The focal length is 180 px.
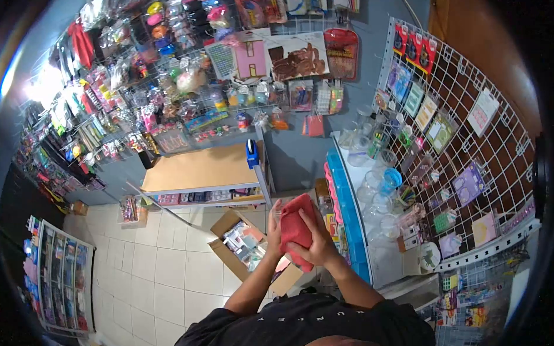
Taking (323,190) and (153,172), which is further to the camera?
(323,190)

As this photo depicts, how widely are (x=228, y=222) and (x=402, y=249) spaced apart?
0.925 meters

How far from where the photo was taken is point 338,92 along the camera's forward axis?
2.617 ft

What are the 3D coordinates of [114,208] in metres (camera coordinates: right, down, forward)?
(-2.041, 0.432, 1.557)

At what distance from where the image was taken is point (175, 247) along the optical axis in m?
1.468

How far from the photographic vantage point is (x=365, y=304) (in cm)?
32.3

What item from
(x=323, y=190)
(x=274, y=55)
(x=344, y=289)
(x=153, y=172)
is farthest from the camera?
(x=323, y=190)

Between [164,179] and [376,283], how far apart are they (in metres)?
1.369

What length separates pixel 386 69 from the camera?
26.20 inches

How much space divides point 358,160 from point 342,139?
5.84 inches

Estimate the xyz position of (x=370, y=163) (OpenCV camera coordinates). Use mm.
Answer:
(517, -55, 909)

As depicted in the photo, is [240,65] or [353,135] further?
[353,135]

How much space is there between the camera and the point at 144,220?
1.568 meters

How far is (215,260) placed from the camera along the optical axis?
1415 millimetres

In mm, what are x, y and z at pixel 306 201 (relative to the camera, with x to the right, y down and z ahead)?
(73, 70, 435)

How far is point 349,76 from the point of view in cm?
73.2

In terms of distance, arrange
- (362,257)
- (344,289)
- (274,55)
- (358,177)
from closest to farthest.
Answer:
(344,289) → (274,55) → (362,257) → (358,177)

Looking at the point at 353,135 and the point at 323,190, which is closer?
the point at 353,135

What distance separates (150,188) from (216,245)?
62.3cm

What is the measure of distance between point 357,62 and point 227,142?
0.863 meters

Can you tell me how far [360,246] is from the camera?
0.753 meters

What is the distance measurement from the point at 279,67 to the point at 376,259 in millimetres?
925

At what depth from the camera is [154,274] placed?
130.6cm
